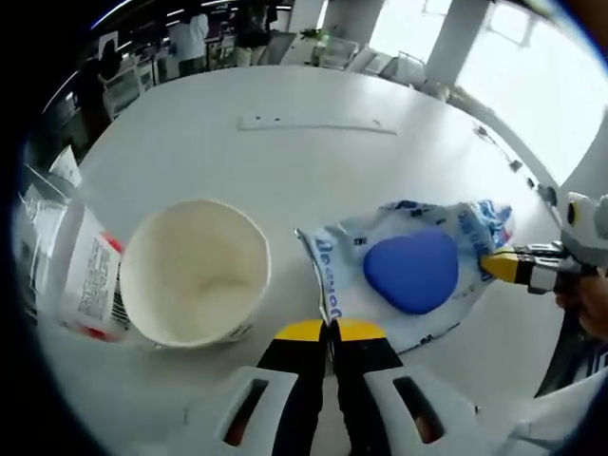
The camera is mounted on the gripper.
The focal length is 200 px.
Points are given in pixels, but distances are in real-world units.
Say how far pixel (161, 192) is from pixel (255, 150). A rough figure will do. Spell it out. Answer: thirteen centimetres
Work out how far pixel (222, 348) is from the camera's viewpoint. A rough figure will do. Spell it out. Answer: twelve centimetres
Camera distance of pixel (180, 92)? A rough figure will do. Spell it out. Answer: thirty-six centimetres
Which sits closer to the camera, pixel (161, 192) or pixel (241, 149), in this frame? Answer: pixel (161, 192)
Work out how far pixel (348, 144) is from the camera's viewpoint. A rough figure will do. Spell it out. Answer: twenty-eight centimetres
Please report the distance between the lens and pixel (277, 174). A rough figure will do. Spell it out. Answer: twenty-two centimetres
